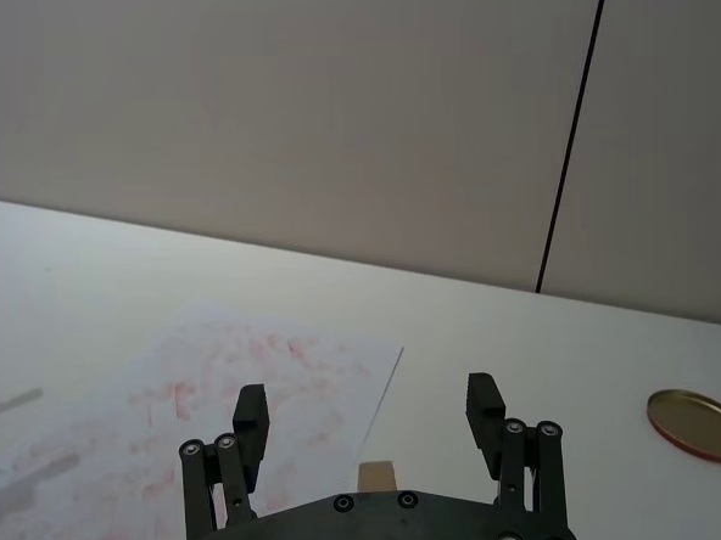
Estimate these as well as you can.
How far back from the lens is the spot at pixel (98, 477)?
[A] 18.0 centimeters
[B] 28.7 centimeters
B
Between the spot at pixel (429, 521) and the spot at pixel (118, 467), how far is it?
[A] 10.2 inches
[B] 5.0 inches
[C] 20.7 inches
A
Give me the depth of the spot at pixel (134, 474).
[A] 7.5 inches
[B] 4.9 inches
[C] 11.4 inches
C
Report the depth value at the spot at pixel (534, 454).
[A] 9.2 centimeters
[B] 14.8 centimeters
B
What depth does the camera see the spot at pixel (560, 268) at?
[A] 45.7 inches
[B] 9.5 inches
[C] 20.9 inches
C
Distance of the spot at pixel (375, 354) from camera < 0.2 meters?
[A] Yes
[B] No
B
